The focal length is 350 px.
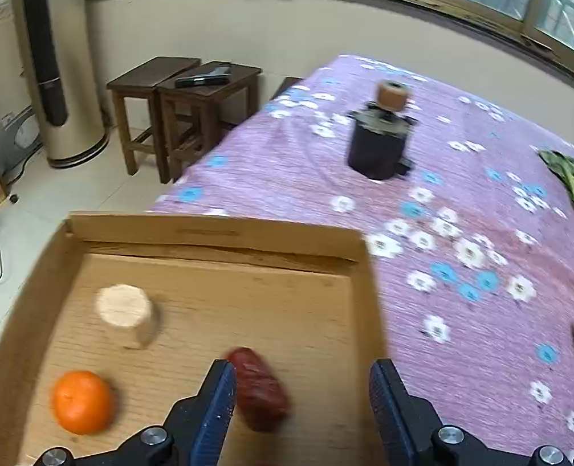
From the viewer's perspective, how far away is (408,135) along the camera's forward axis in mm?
318

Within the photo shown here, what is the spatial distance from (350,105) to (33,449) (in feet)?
1.633

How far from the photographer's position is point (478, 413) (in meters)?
0.178

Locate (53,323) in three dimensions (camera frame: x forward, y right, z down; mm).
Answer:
(185, -152, 53)

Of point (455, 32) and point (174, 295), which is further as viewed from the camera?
point (455, 32)

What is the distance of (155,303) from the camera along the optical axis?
0.677 ft

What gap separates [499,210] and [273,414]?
12.49 inches

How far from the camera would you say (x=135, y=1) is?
4.261ft

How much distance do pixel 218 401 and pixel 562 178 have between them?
55.9cm

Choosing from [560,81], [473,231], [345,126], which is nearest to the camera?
[473,231]

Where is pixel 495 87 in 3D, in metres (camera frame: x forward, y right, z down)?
(1.041, 0.739, -0.557)

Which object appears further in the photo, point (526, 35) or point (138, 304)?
point (526, 35)

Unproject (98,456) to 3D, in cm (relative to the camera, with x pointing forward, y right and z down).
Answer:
(6.6, -4.9, 5.5)

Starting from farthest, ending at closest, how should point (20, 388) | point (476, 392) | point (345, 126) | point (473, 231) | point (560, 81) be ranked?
point (560, 81)
point (345, 126)
point (473, 231)
point (476, 392)
point (20, 388)

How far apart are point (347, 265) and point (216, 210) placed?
0.112 metres

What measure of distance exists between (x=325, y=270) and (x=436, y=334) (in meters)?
0.090

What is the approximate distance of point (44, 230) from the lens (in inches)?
50.41

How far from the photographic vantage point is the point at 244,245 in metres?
0.222

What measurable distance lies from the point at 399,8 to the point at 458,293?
117.6 cm

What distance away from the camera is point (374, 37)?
112.4 centimetres

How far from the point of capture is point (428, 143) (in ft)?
1.349

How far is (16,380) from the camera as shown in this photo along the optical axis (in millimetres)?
143

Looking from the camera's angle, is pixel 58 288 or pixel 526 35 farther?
pixel 526 35
